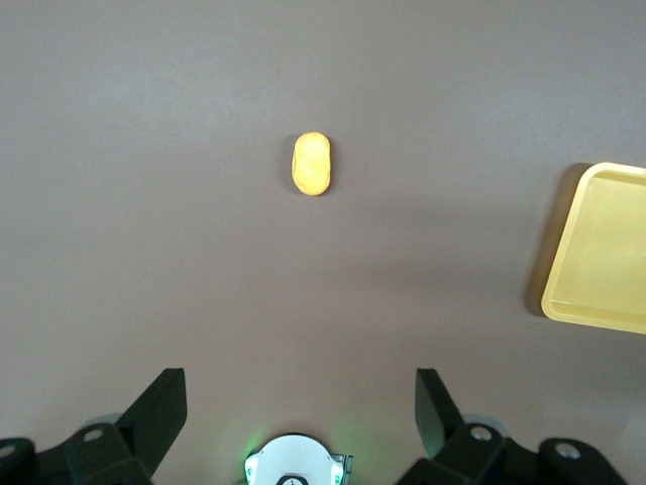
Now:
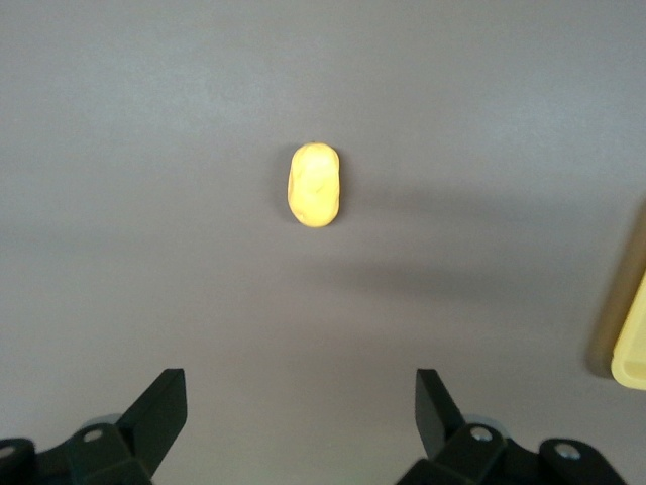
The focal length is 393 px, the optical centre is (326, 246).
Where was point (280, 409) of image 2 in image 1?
[285, 344]
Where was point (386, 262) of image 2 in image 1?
[367, 224]
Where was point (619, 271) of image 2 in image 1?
[546, 230]
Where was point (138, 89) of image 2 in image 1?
[180, 93]
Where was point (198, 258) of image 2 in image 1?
[223, 222]
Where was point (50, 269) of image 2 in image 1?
[108, 232]
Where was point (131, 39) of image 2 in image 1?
[176, 56]
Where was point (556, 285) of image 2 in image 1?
[499, 242]
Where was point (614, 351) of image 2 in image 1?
[543, 295]
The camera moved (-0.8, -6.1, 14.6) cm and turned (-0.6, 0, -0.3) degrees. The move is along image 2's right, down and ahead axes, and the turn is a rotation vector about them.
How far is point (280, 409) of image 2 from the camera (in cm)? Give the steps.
In image 1: (285, 344)
Lens distortion: small
Without the rotation = (285, 344) rotated by (0.6, 0, 0.3) degrees = (285, 339)
Parallax in y = 339 - 409 = -70 px
Pixels from centre = 339 - 246 = 93 px
Depth = (focal length * move down - pixels from centre * move ahead) / parallax = (393 * (-6.1) - 93 * 14.6) / (-70) = (-2397.3 - 1357.8) / (-70) = -3755.1 / (-70) = 53.6 cm
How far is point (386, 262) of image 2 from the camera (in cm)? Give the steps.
In image 1: (367, 224)
Lens distortion: small
Without the rotation = (367, 224) rotated by (0.6, 0, 0.3) degrees = (367, 220)
Parallax in y = 220 - 262 = -42 px
Pixels from centre = 220 - 246 = -26 px
Depth = (focal length * move down - pixels from centre * move ahead) / parallax = (393 * (-6.1) - (-26) * 14.6) / (-42) = (-2397.3 - (-379.6)) / (-42) = -2017.7 / (-42) = 48.0 cm
